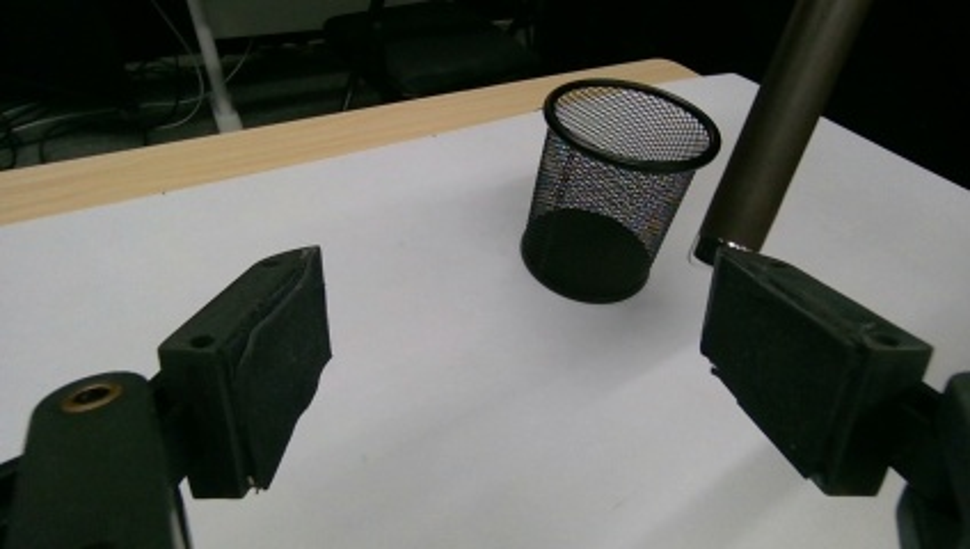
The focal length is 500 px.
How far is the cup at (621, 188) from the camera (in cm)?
28.7
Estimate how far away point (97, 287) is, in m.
0.264
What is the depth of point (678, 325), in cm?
28.9
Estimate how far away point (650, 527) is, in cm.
20.8
